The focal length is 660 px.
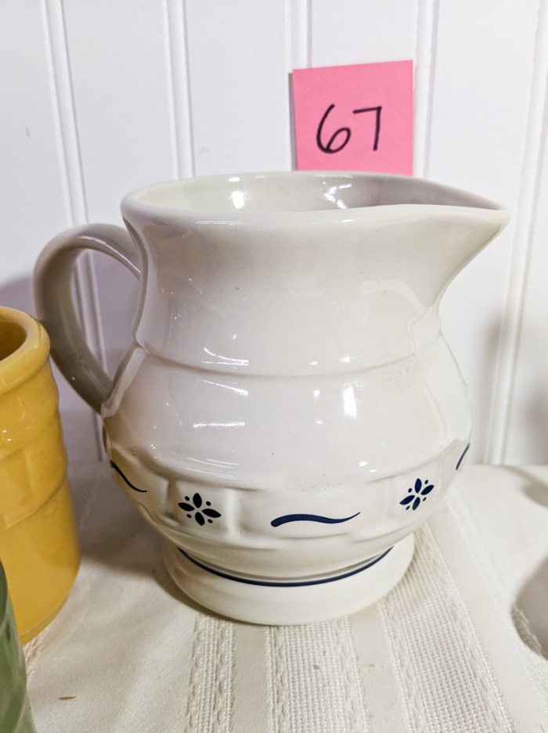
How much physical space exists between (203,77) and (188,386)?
24 cm

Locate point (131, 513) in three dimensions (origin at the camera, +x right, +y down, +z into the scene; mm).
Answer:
(-102, 105, 470)

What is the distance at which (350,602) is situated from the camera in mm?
364

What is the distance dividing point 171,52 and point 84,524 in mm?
324

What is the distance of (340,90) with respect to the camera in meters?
0.44

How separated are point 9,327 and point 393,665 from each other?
273 millimetres

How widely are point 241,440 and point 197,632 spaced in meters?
0.14

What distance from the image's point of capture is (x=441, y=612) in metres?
0.37

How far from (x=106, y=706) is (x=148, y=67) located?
0.38 meters

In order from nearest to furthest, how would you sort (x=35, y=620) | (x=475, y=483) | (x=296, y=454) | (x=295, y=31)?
(x=296, y=454), (x=35, y=620), (x=295, y=31), (x=475, y=483)

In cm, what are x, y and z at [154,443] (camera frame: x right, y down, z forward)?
(-6, 4, 31)

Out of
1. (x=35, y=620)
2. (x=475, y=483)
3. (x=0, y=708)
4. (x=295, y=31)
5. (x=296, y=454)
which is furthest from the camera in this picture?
(x=475, y=483)

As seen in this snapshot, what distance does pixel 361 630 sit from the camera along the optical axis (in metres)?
0.36

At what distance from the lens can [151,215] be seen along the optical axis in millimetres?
284

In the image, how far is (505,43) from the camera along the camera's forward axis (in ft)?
1.40

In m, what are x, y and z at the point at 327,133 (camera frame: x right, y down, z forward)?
(0.04, -0.16, 0.45)

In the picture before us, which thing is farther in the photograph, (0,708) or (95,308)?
(95,308)

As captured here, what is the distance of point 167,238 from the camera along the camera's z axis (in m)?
0.29

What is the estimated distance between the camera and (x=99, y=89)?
0.44 metres

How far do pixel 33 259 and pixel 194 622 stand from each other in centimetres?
28

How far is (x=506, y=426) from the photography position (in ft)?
1.74

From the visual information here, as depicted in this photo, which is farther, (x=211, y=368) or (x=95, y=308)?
(x=95, y=308)

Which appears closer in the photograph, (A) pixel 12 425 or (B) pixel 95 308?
(A) pixel 12 425
